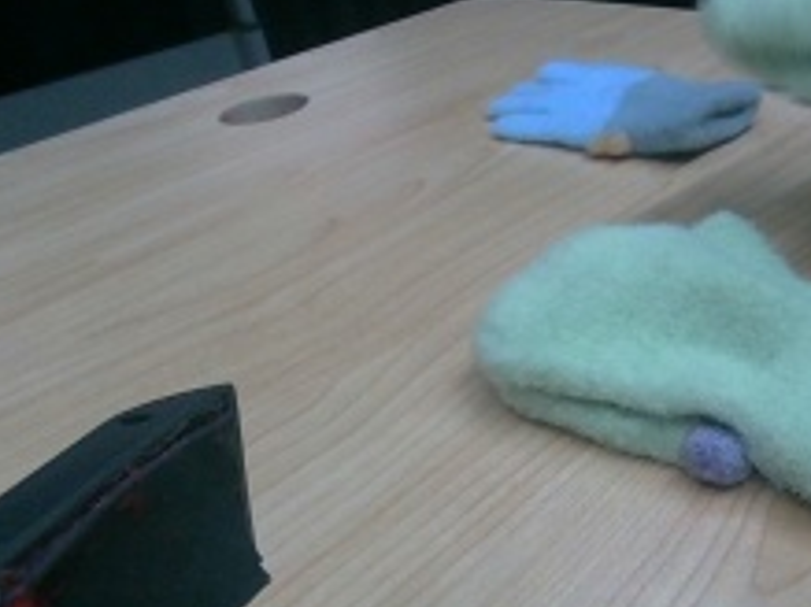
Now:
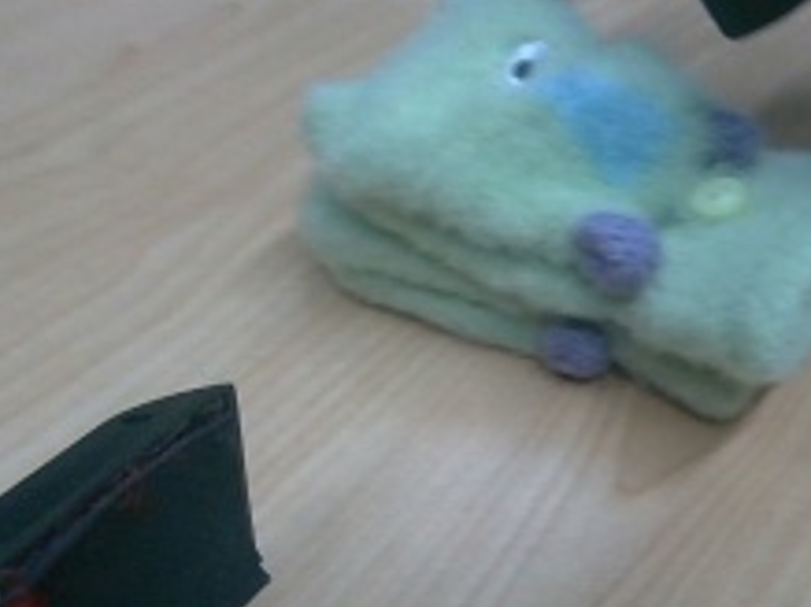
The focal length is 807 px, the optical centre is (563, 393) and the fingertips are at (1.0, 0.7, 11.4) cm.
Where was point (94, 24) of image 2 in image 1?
[308, 203]
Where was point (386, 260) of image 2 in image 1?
[546, 381]
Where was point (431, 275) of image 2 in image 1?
[583, 392]
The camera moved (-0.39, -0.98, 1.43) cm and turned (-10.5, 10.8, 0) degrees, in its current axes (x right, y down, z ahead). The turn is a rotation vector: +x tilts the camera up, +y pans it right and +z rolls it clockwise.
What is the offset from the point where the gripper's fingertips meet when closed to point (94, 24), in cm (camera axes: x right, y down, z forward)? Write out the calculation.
Match in image 1: (308, 203)
Lens distortion: small, but the parallax is too slight for a reliable depth
Depth by eye ~ 27.4 cm
Right of the camera ~ -16.1 cm
Down from the camera ~ -12.7 cm
Offset = (right, down, depth) - fingertips = (-16.1, -12.7, 27.4) - (1.0, 0.7, 11.4) = (-17.1, -13.4, 16.0) cm
Between the fingers? no
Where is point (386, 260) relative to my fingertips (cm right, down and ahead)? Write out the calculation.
Match in image 1: (546, 381)
Lens distortion: small
Corrected for the turn = (546, 381) rotated by (10.5, -10.8, 0) degrees = (389, 229)
Parallax in y = 229 - 260 = -31 px
Pixels from centre = 229 - 393 = -164 px
Depth = (focal length * move down - pixels from centre * move ahead) / parallax = (807 * (-0.98) - (-164) * 1.43) / (-31) = (-790.86 - (-234.52)) / (-31) = -556.34 / (-31) = 17.9 cm
Right of the camera = (x - centre x) * depth / focal length = (386 - 563) * 17.9 / 807 = -3.9 cm
Down from the camera = (y - centre y) * depth / focal length = (260 - 393) * 17.9 / 807 = -3.0 cm
Offset = (right, down, depth) - fingertips = (-3.9, -3.0, 17.9) - (1.0, 0.7, 11.4) = (-4.9, -3.7, 6.5) cm
Between the fingers? no
